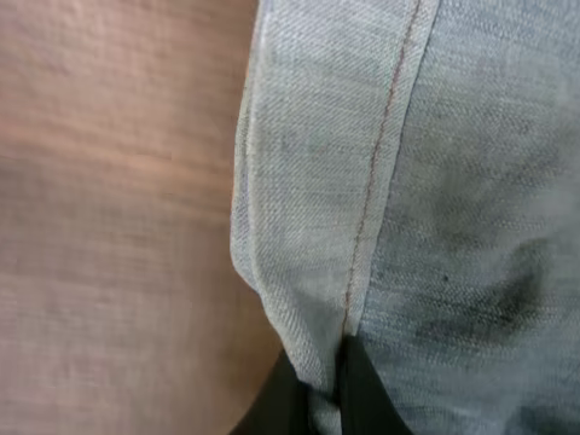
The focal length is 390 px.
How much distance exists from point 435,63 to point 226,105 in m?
0.05

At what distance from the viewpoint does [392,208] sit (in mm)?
94

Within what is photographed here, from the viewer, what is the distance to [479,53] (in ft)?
0.28

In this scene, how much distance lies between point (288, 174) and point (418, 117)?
0.110ft

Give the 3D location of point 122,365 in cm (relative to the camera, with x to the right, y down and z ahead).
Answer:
(-4.1, 3.7, 10.2)

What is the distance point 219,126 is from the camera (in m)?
0.09

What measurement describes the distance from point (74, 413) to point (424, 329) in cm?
9.2

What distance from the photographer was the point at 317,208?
9.3cm

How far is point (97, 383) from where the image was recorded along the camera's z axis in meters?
0.10

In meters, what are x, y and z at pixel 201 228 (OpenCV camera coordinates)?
(-0.020, 0.003, 0.094)

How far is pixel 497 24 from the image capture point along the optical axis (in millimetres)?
85

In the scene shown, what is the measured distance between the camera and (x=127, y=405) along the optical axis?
0.10 m

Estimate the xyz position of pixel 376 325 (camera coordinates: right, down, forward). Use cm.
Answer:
(2.2, 2.8, 9.9)

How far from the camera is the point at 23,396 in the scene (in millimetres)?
103

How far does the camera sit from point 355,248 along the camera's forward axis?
95mm

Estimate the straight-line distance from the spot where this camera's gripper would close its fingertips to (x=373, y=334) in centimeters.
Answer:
1.5

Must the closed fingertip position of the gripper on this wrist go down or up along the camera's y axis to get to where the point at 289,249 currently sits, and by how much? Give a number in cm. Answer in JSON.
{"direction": "up", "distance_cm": 2.6}

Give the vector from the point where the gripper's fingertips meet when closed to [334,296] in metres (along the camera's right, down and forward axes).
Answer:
(0.003, -0.014, 0.002)

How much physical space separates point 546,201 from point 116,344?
4.46 inches

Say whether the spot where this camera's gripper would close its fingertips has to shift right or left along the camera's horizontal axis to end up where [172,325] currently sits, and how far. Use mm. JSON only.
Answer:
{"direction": "left", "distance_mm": 37}

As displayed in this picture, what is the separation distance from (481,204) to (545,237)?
0.79 inches
